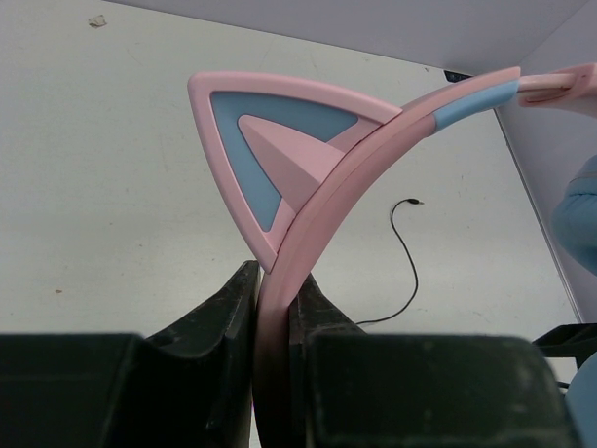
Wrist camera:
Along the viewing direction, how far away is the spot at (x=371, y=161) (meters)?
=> 0.097 m
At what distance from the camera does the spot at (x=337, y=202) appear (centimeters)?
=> 9.9 cm
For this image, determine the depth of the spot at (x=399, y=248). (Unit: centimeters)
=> 63.7 cm
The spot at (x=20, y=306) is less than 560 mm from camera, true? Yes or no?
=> yes
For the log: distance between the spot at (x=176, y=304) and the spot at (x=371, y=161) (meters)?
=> 0.437 m
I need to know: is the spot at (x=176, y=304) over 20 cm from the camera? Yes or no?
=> yes
